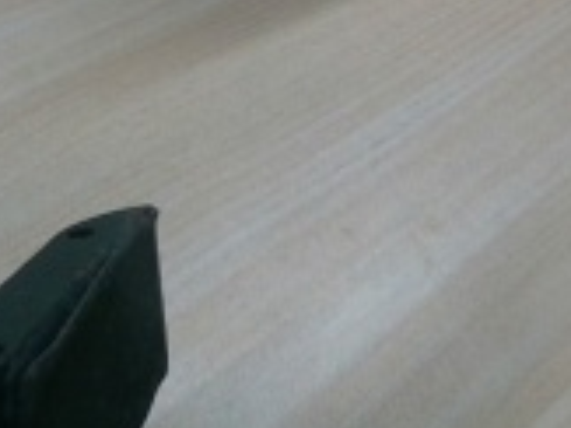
* **nearer the camera, point x=394, y=138 or point x=366, y=387:** Point x=366, y=387
* **measured depth of point x=187, y=114:** 6 inches
* **point x=565, y=103 camera depth:** 7 inches
* **point x=15, y=82 distance from lens:** 6 inches
* **depth of point x=43, y=194:** 6 inches
* **point x=488, y=152 observed depth:** 6 inches
